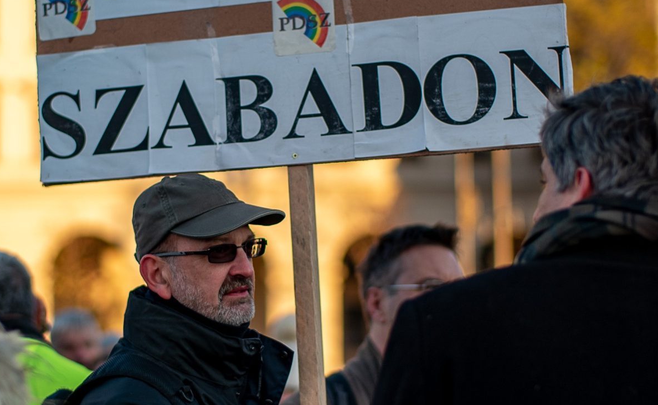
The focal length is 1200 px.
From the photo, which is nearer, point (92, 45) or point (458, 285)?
point (458, 285)

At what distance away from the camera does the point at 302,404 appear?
330 centimetres

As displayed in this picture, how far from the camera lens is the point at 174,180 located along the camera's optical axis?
10.8 ft

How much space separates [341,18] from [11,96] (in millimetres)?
34156

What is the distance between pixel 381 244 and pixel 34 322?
1.41m

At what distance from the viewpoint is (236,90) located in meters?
3.62

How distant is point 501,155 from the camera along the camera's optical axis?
118 ft

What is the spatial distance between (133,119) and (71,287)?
31.8m

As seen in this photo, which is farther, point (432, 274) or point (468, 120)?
point (432, 274)

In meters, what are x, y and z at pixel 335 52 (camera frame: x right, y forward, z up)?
(0.02, 3.59, 0.44)

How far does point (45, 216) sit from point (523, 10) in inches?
1318

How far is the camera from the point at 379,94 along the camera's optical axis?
3.60m

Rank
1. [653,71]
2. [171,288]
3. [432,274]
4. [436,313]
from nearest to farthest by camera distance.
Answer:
[436,313] < [171,288] < [432,274] < [653,71]

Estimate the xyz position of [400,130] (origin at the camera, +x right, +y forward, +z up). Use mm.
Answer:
(211, 3581, 212)

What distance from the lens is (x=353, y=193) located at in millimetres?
36410

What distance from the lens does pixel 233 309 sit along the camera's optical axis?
10.4ft

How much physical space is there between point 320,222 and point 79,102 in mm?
33218

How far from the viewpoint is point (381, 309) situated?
4677 mm

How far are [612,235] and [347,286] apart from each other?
39.5 metres

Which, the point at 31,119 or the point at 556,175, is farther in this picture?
the point at 31,119

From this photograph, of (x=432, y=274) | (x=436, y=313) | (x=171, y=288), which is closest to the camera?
(x=436, y=313)

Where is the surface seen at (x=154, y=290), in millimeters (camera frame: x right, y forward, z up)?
(-466, 3189, -235)

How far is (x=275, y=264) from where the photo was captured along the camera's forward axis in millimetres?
35498
